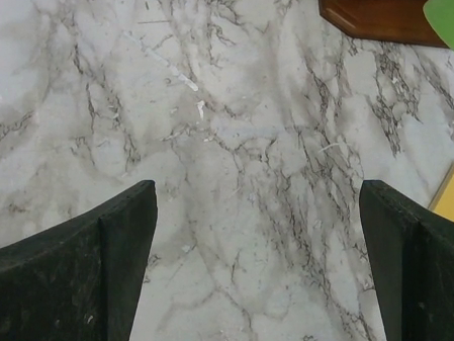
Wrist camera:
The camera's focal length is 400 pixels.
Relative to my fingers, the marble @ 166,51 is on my left.
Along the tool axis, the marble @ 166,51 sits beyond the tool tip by 0.234 meters.
